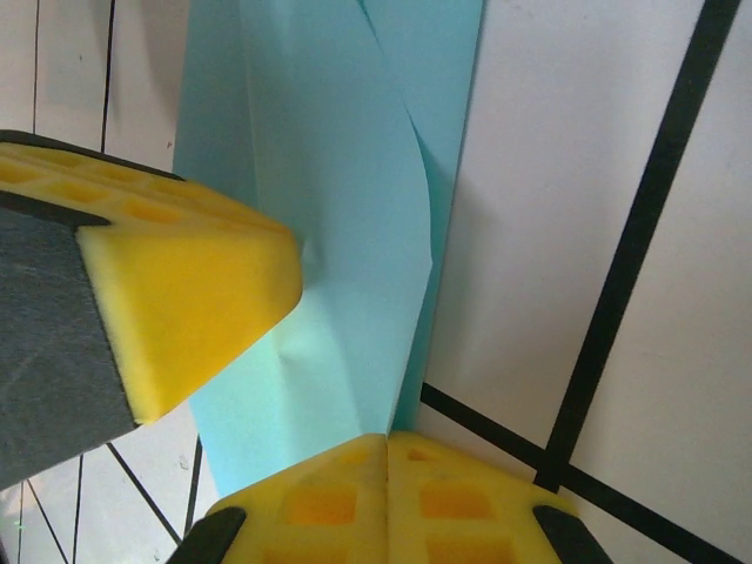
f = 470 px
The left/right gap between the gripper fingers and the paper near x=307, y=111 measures 0.7 inches to the left.
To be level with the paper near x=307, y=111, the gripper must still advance 1.7 inches.
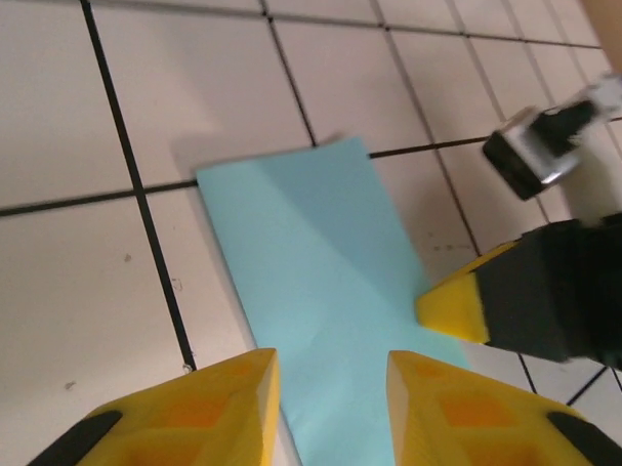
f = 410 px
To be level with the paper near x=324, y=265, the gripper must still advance 4.5 inches.
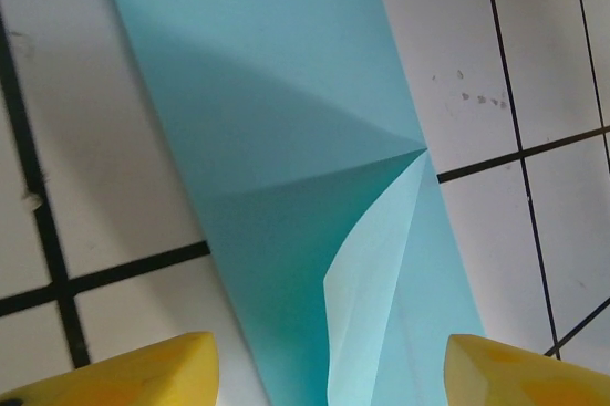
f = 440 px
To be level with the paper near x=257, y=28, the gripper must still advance 2.9 inches.
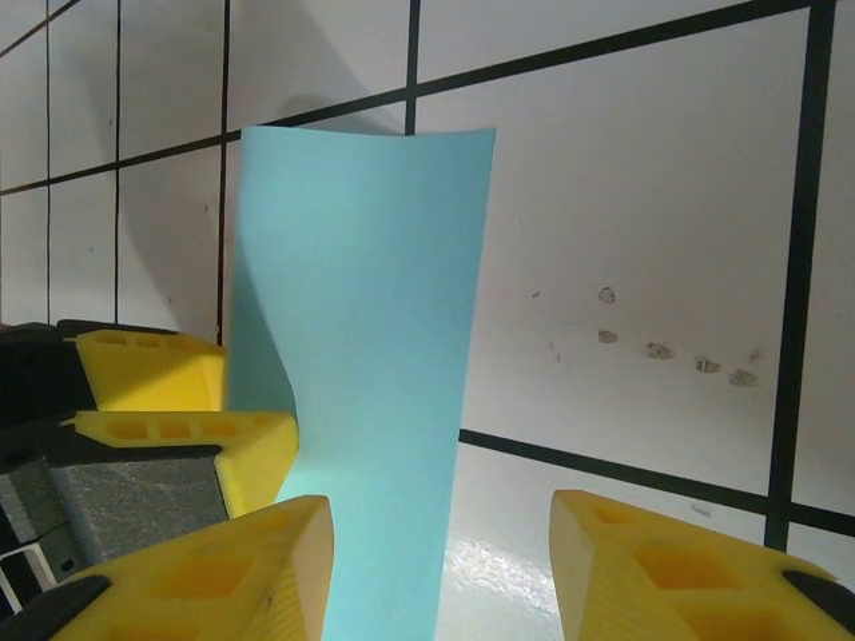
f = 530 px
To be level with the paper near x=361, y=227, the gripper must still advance 3.9 inches.
